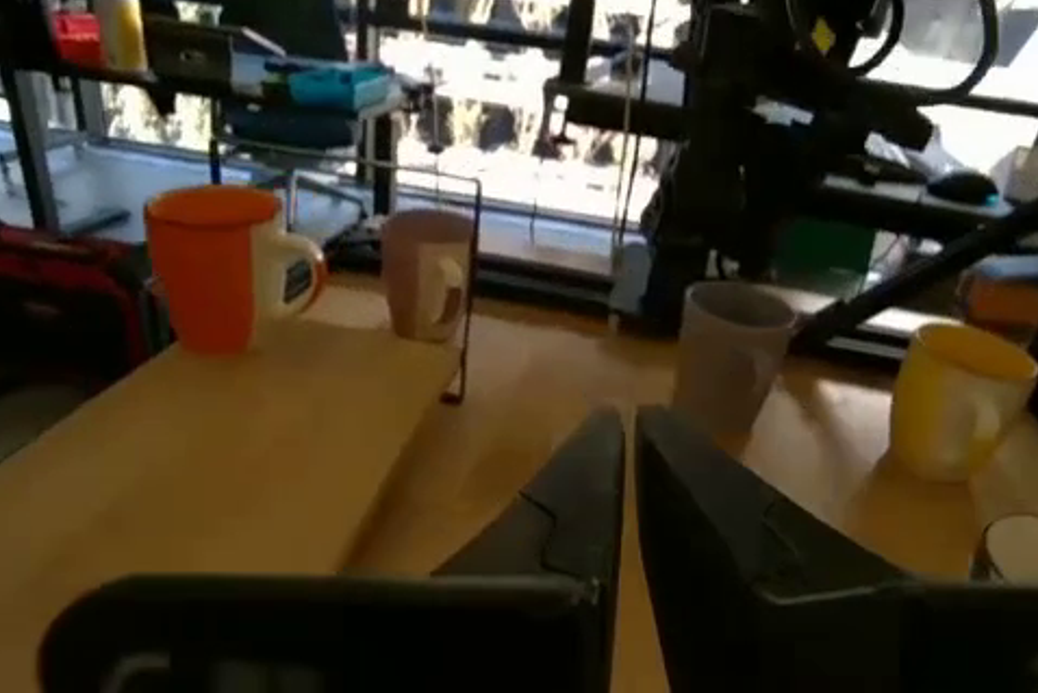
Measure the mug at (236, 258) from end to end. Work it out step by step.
Actual span ≈ 11.0 cm
Edges: (211, 186), (262, 332)
Span in pixels = √((262 − 211)² + (332 − 186)²) = 155 px
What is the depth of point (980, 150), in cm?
320.7
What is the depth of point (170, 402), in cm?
44.1
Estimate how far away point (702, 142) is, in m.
0.635
